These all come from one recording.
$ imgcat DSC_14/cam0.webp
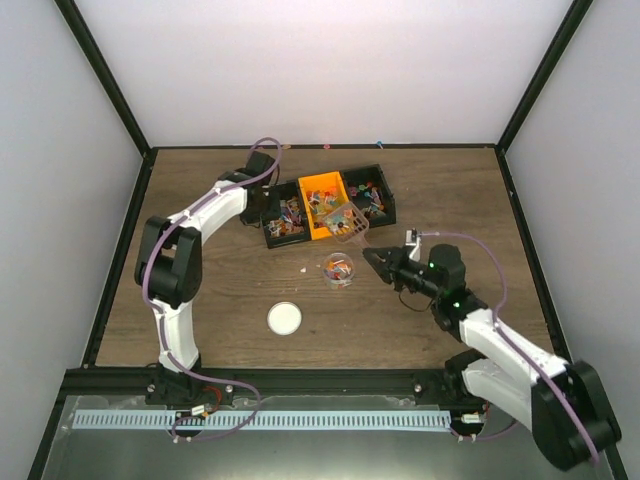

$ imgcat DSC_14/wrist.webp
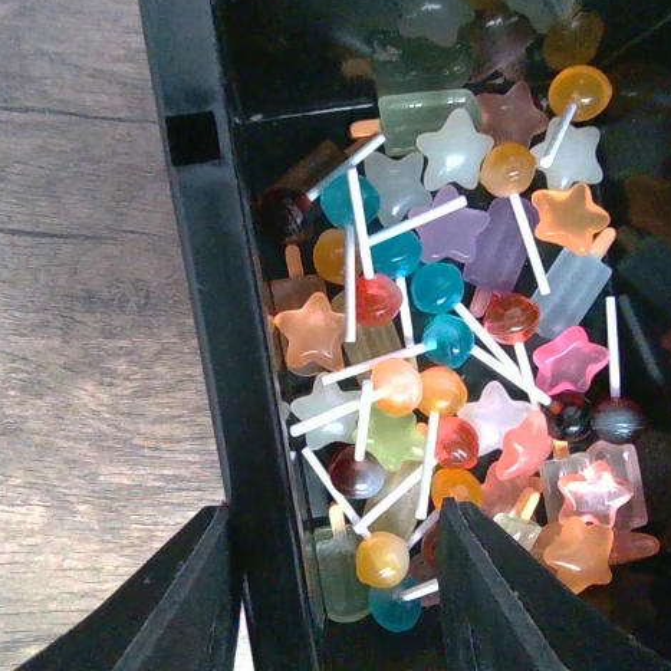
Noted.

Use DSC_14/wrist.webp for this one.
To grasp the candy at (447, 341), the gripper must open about 14 mm.
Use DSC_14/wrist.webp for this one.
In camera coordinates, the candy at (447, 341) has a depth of 151 mm.
